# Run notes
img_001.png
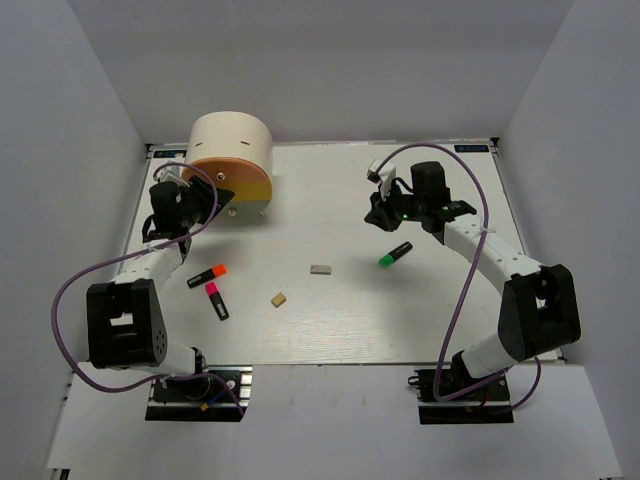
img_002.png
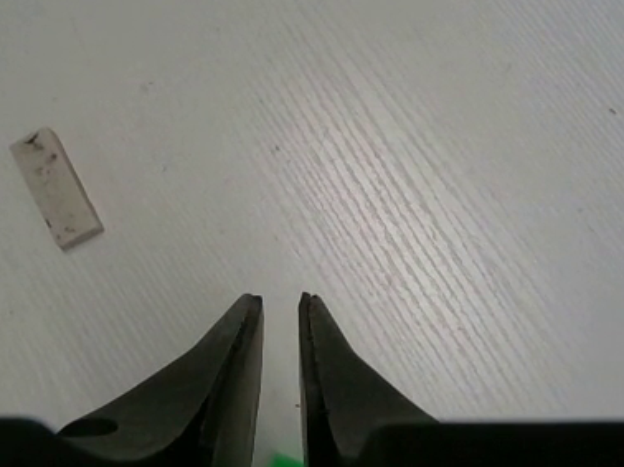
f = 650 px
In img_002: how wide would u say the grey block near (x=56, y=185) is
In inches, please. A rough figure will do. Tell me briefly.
The grey block near (x=56, y=185): about 1 inch.
